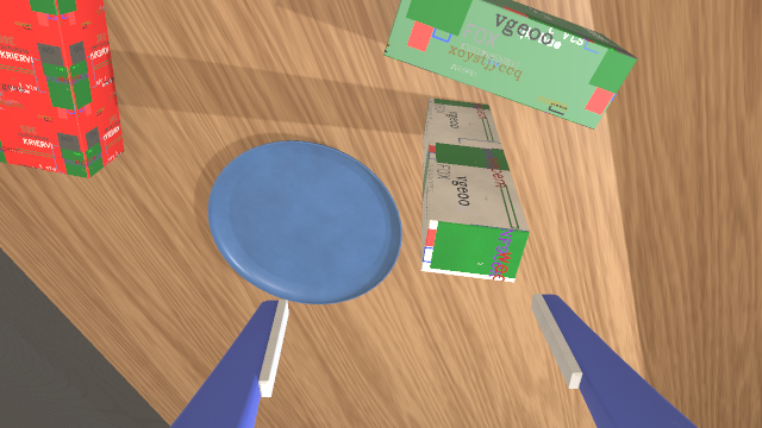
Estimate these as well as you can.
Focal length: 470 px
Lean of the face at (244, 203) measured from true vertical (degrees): 90
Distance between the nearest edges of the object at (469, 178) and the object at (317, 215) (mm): 66
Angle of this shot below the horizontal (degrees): 58
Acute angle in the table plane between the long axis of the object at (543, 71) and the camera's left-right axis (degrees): 18
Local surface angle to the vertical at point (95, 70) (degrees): 0
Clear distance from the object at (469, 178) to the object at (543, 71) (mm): 35
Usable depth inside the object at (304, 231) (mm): 14
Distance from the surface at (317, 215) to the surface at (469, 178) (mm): 270
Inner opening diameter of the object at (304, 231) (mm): 231
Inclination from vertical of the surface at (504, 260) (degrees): 90
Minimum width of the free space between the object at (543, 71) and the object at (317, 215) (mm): 131
